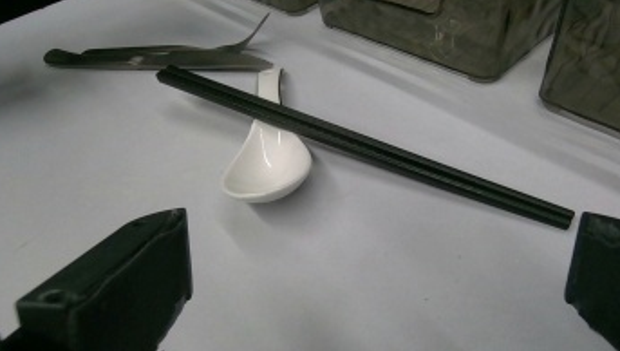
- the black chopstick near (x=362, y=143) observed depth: 0.189m
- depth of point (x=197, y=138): 0.241m
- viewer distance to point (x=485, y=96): 0.208m
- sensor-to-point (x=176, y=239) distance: 0.080m
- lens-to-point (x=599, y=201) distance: 0.149m
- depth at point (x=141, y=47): 0.337m
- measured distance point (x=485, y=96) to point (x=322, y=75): 0.102m
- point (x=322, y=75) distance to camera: 0.258m
